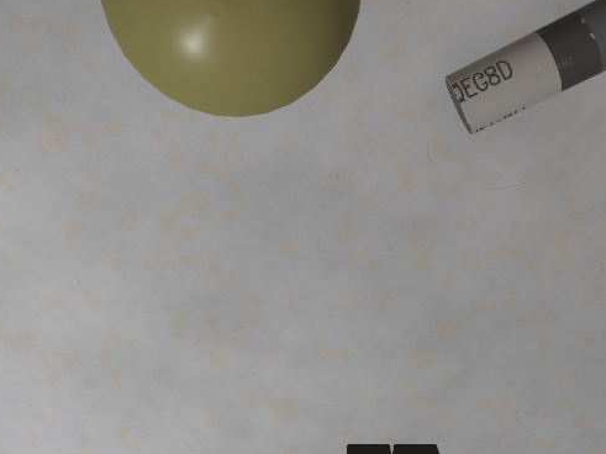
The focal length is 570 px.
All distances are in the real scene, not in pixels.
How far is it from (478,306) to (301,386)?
0.293 ft

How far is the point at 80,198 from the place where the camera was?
0.718ft

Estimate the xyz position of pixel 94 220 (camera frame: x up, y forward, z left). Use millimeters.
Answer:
(3, 224, 82)

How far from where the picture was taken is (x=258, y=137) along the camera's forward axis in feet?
0.678

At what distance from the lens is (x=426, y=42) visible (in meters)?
0.190

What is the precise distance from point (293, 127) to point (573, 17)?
0.094 m

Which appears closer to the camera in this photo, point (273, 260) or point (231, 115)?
point (231, 115)

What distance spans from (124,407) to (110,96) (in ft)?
0.509

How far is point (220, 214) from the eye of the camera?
222 millimetres

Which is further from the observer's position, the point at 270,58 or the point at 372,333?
the point at 372,333

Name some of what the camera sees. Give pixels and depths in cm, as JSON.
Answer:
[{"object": "ball", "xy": [231, 14], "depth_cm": 12.2}, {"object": "battery", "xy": [574, 48], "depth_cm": 17.1}]

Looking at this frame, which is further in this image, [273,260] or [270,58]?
[273,260]

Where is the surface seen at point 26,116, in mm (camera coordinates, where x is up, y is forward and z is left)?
(39, 202, 98)

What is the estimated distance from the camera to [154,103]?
0.200 m

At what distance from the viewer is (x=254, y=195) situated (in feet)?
0.717

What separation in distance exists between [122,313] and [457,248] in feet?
0.471

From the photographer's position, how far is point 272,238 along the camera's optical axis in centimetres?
22.8

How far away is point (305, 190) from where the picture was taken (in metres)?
0.217
